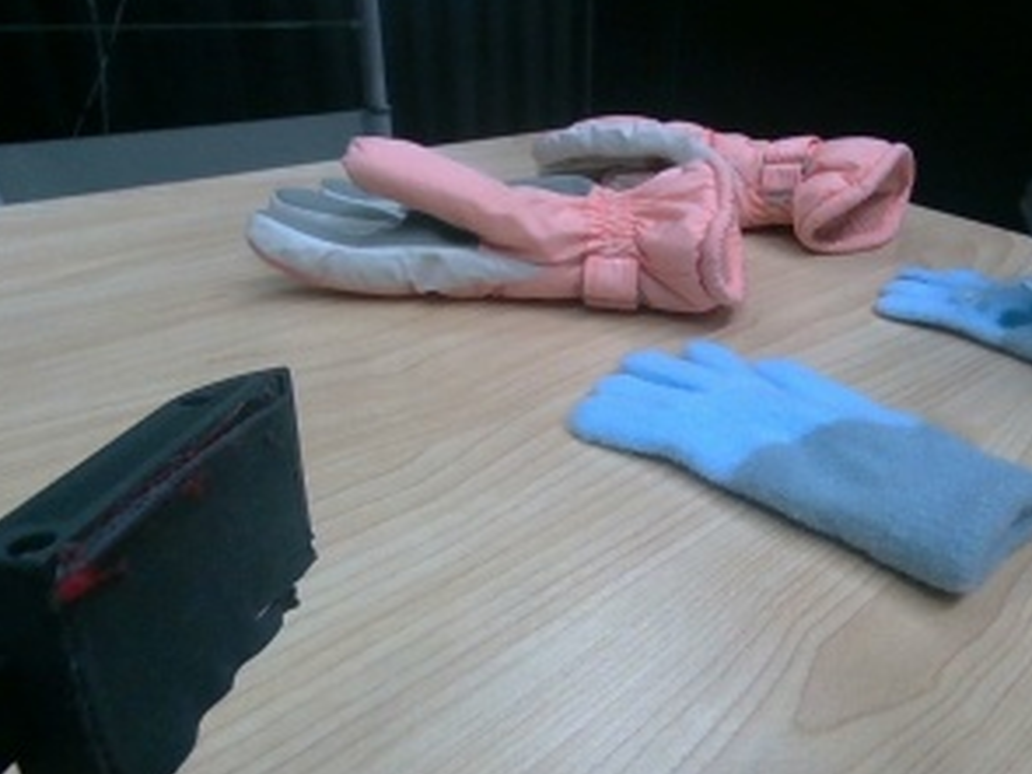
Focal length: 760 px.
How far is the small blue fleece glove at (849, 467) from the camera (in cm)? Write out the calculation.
True size ≈ 13.1 cm
Edge pixels: (620, 371), (1026, 542)
Size in pixels = √((1026 − 620)² + (542 − 371)²) = 441 px
Depth = focal length × true size / size in pixels = 760 × 13.1 / 441 = 22.6 cm
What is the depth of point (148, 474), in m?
0.069
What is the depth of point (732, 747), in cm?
14.6
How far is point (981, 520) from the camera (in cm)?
18.4
